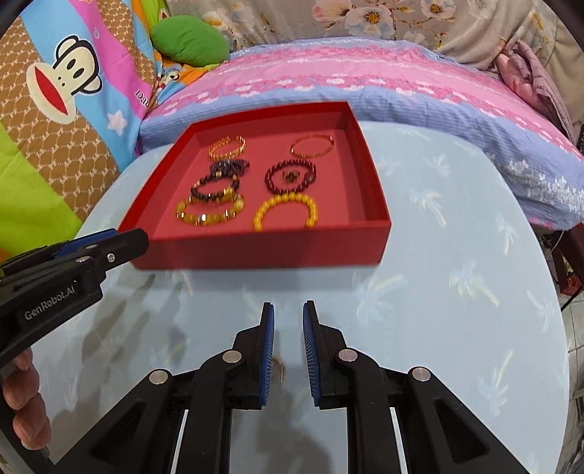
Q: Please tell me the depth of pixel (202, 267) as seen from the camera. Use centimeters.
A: 20.3
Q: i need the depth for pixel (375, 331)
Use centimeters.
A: 15.3
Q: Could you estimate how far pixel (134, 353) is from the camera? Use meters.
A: 0.162
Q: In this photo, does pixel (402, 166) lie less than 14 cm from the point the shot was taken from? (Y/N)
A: N
